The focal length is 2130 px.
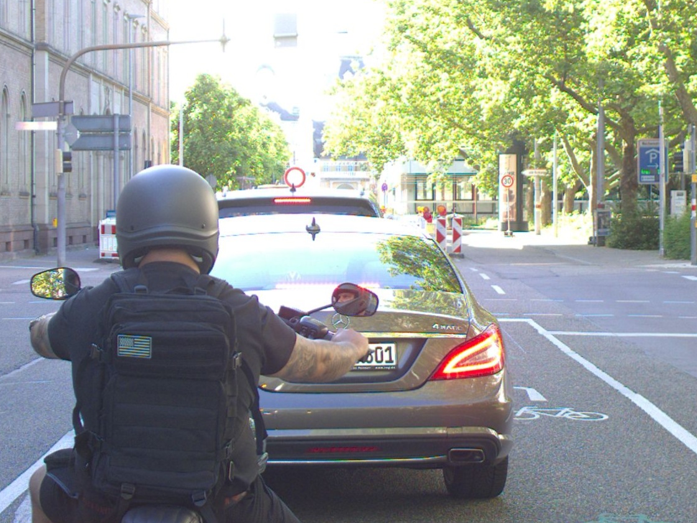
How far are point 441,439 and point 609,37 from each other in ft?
166

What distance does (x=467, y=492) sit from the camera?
34.9 ft

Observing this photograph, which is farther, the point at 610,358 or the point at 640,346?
the point at 640,346

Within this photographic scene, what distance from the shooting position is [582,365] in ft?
65.1

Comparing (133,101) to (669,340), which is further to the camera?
(133,101)

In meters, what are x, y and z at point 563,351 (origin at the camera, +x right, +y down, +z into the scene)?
(2.18, 0.90, 21.63)

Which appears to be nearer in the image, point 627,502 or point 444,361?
point 444,361

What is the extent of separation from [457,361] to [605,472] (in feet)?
8.18

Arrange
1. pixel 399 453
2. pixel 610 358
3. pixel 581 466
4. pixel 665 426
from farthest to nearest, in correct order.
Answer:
pixel 610 358, pixel 665 426, pixel 581 466, pixel 399 453

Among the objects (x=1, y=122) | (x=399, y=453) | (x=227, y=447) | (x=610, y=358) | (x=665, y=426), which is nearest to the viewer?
(x=227, y=447)

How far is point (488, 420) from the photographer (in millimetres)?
9740

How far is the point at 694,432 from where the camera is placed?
14159mm

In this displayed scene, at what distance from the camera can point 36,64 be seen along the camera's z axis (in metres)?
58.0

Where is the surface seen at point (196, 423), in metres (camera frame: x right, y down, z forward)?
(-0.35, 0.37, 4.90)

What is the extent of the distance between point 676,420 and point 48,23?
4693cm

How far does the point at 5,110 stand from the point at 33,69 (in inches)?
147

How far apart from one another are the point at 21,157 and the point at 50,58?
5883mm

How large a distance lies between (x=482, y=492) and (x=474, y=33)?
67334 millimetres

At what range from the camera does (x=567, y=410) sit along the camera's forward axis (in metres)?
15.4

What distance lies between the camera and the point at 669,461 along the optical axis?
12.6 m

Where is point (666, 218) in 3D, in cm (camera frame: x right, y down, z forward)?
(1068, -143, 7147)

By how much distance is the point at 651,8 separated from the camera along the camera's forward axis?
182ft

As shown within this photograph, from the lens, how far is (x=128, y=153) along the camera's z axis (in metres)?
77.4
